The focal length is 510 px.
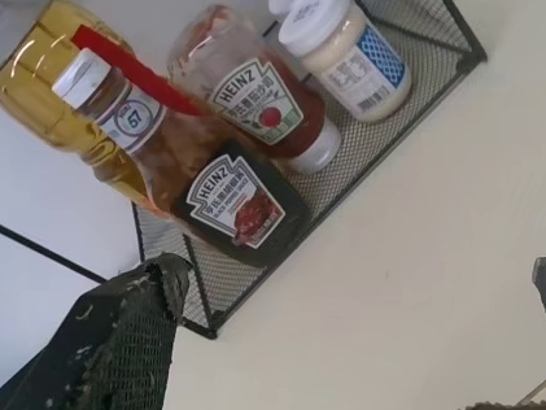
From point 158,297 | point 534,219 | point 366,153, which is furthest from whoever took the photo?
point 366,153

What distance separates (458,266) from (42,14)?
0.301 metres

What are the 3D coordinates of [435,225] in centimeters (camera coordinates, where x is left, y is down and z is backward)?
(-10.3, 1.3, -31.9)

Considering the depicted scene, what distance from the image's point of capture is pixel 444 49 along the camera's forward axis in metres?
0.411

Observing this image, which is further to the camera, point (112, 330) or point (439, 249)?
point (439, 249)

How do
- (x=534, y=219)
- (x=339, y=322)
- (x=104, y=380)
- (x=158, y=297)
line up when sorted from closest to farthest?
(x=104, y=380), (x=158, y=297), (x=534, y=219), (x=339, y=322)

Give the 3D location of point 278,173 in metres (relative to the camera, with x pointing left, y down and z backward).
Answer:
(-0.004, -0.024, -0.395)

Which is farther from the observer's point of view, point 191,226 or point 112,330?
point 191,226

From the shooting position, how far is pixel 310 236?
0.404 meters

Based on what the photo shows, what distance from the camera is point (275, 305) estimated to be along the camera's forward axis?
15.32 inches

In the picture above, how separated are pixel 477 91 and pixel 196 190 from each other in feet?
0.692

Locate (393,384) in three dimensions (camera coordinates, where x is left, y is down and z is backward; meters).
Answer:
(-0.067, 0.101, -0.278)

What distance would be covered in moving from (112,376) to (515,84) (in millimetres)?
338

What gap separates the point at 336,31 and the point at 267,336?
22.6 cm

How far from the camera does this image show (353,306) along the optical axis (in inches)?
13.09

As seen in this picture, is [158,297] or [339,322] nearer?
[158,297]

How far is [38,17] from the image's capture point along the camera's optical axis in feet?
1.115

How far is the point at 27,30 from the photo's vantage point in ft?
1.116

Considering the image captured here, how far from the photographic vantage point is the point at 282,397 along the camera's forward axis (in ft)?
1.097

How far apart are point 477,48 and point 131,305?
0.353 metres

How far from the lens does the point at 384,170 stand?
38.4 cm

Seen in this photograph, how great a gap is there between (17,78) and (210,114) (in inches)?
4.88

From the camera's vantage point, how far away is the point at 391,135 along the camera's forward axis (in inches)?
15.78
